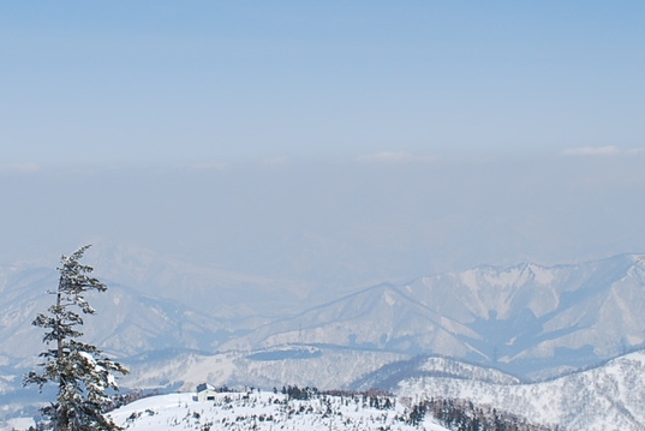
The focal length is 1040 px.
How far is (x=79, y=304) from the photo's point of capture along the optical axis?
39.0 meters

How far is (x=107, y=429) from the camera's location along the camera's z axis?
3923 centimetres

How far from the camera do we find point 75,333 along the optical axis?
39.4 meters

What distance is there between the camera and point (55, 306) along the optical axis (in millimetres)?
38126

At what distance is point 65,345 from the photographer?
128 ft
